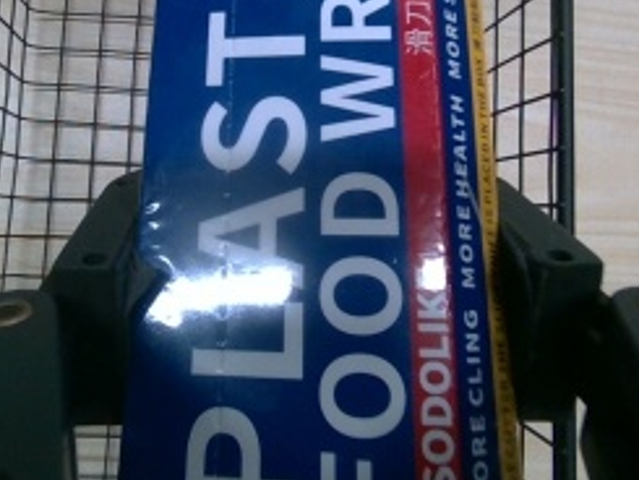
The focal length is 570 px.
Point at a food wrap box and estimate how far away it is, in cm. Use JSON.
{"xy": [319, 366], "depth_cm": 7.2}
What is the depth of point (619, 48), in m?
0.21
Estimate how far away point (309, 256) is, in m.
0.08
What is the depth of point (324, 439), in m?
0.07
